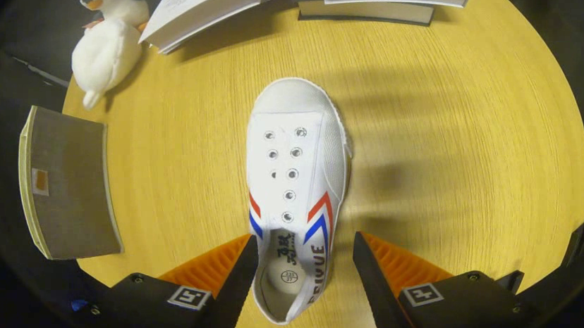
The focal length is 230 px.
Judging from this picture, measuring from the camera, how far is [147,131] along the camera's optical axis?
0.962 feet

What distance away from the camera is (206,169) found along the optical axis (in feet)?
0.834

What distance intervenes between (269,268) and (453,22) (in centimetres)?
34.8

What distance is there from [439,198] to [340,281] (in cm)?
13.5

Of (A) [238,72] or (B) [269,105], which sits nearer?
(B) [269,105]

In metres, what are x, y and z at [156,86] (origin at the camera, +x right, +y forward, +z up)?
(-0.211, 0.294, 0.132)

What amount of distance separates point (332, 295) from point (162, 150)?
0.951ft

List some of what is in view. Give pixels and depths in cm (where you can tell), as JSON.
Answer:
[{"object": "grey box", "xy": [66, 184]}, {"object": "white shoe", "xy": [296, 180], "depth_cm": 15.6}, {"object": "plush duck", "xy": [108, 39]}, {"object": "round wooden table", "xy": [468, 152], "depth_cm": 17.1}]

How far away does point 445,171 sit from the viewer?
17.9 cm

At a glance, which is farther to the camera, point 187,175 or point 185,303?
point 187,175

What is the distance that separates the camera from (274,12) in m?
0.238

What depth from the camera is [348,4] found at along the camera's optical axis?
185 mm

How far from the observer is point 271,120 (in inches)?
6.47

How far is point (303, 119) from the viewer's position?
0.521ft

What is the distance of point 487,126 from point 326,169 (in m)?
0.173

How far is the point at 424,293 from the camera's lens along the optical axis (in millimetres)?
66

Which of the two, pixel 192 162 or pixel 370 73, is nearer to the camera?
pixel 370 73

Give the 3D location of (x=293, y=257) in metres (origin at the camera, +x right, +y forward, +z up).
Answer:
(0.000, 0.153, -0.077)
